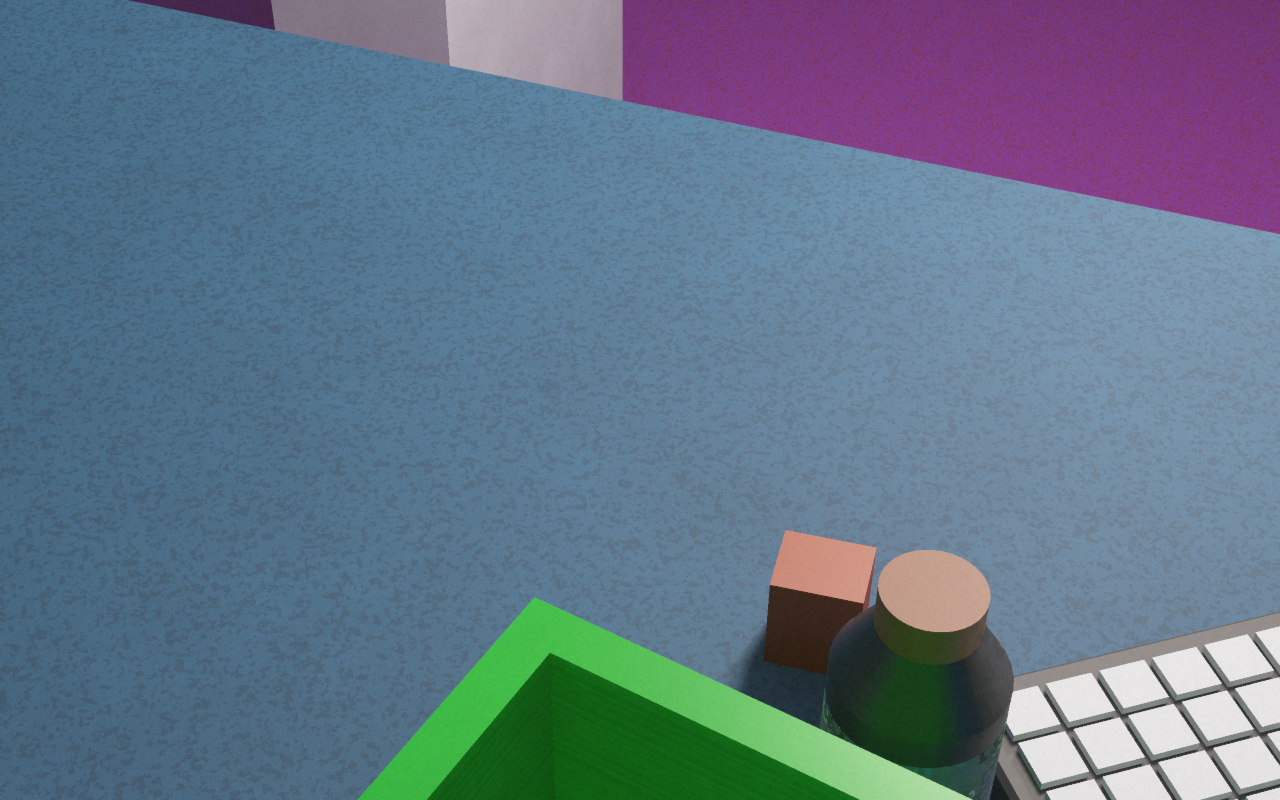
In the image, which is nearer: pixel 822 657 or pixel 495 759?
pixel 495 759

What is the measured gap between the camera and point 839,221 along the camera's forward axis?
0.795m

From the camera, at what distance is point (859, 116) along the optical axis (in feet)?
6.948

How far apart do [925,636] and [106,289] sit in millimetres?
422

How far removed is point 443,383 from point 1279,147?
1613 millimetres

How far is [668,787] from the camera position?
0.390 metres

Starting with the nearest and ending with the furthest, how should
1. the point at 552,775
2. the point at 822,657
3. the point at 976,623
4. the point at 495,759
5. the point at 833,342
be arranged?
1. the point at 495,759
2. the point at 552,775
3. the point at 976,623
4. the point at 822,657
5. the point at 833,342

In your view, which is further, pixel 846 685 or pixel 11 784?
pixel 11 784

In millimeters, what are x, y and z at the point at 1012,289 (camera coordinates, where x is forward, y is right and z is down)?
(759, 157, -46)

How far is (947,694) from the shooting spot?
48.5 centimetres

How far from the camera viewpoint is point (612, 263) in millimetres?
771

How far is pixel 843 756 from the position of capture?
365 mm

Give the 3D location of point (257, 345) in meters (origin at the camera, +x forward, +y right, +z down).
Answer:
(0.727, -0.154, -0.022)

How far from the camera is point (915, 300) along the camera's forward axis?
2.471 ft

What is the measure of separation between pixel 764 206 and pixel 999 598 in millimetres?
245

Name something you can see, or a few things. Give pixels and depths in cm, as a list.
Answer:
- bottle (924, 674): 48.4 cm

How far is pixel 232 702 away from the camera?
1.935 ft

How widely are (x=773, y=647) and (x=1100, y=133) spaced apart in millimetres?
1622
